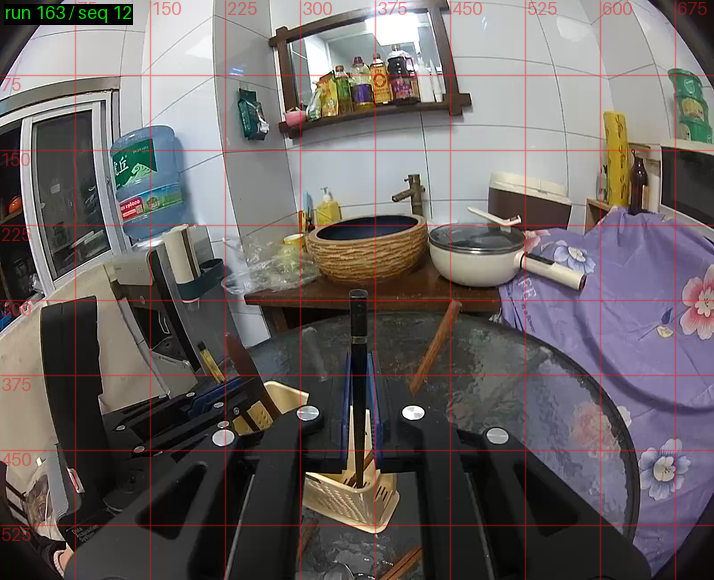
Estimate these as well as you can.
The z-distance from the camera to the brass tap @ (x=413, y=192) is 93.5 cm.
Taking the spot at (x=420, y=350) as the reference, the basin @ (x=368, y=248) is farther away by 21.0 cm.
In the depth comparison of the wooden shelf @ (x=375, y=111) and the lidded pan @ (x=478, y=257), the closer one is the lidded pan.
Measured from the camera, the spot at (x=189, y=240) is 71.3 cm away.
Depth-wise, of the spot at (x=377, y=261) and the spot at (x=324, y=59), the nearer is the spot at (x=377, y=261).
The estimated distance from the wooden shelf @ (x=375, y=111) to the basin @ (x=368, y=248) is 54.6 cm.
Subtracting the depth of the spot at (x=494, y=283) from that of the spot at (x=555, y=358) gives -25.5 cm.
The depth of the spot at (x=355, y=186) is 108.0 cm.
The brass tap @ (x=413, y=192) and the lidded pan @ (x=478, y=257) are 42.4 cm apart.
